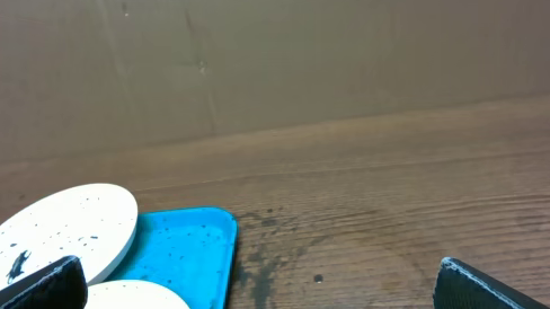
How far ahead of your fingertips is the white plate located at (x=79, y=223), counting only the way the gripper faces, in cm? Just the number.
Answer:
28.4
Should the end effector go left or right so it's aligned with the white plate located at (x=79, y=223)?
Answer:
left
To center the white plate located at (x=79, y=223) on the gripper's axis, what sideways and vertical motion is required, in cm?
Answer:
left 21.7; down 19.9
